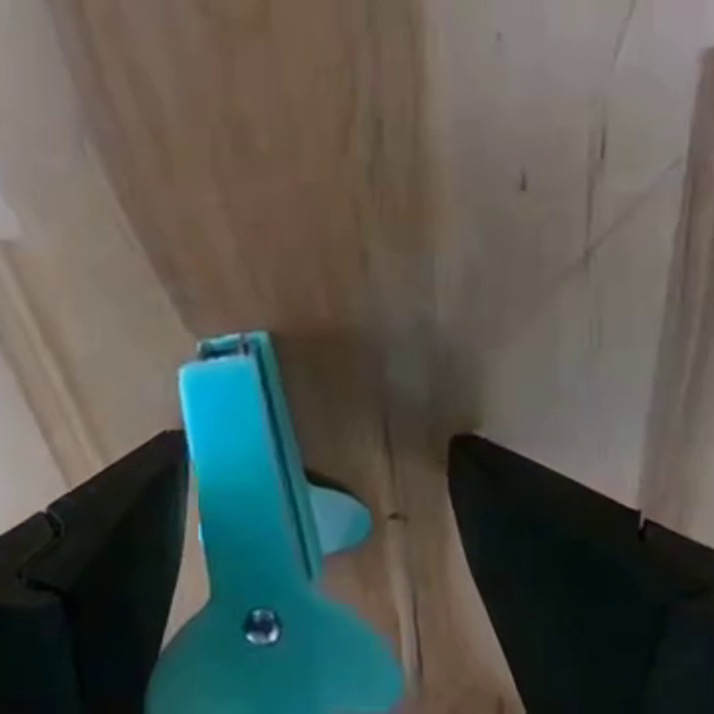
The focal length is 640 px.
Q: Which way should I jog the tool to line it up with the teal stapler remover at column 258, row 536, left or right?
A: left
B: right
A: A: left
